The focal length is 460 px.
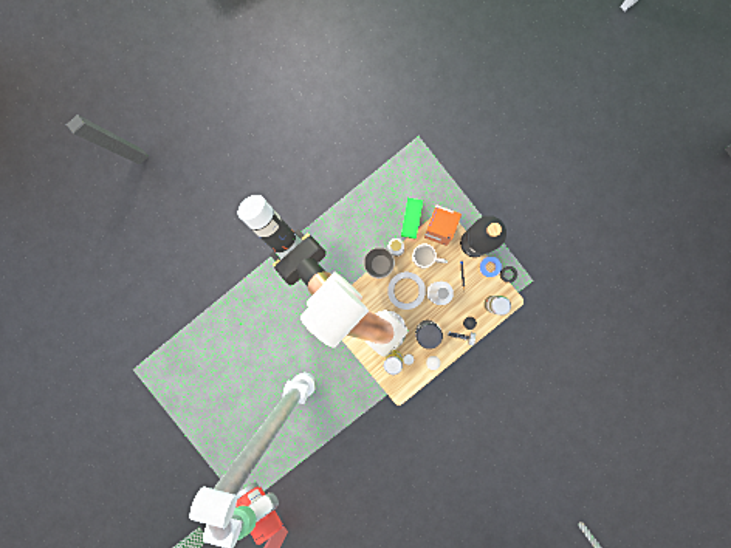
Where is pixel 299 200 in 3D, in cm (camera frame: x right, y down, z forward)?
(-32.9, -36.9, 238.3)

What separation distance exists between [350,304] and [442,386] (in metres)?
1.557

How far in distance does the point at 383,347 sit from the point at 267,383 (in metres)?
0.409

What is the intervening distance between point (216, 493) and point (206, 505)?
25mm

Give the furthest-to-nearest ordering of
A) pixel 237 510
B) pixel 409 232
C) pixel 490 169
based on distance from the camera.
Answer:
pixel 490 169 > pixel 409 232 > pixel 237 510

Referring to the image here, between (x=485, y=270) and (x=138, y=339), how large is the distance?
1.906 meters

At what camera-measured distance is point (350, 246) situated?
1.411 m

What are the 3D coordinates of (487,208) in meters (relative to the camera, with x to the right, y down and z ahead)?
(0.606, -0.327, 2.296)

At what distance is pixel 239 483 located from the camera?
33.45 inches

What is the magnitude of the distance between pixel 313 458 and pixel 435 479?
2.088 feet

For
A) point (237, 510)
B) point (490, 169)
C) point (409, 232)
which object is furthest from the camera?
point (490, 169)

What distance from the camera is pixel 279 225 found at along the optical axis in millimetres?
1207

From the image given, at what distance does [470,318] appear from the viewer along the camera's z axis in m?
1.339

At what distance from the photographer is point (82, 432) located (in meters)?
2.447

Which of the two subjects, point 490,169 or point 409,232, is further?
point 490,169

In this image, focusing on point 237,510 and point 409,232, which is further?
point 409,232

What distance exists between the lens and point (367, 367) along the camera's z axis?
1393mm

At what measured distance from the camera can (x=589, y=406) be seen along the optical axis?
221.6 cm

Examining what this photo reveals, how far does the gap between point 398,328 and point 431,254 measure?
0.266 m

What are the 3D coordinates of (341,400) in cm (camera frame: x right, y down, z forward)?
(-7.3, 38.7, 139.8)

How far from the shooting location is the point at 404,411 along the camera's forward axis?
2.299 m

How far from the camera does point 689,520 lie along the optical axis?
2.151 metres
